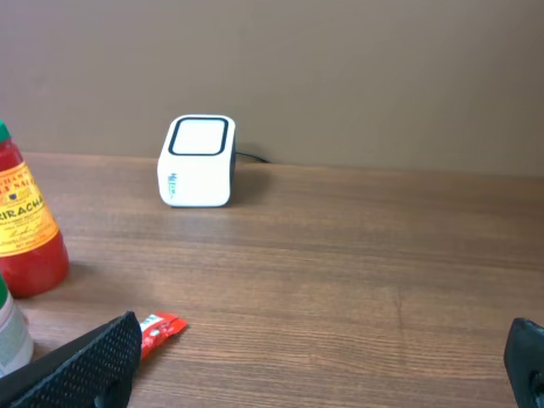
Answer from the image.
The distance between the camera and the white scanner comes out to 48 cm.
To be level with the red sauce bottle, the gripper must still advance 20 cm.
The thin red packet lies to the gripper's left.
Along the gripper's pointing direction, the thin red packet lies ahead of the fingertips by 16 cm.
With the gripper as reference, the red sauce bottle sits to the left.
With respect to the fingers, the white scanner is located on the left.
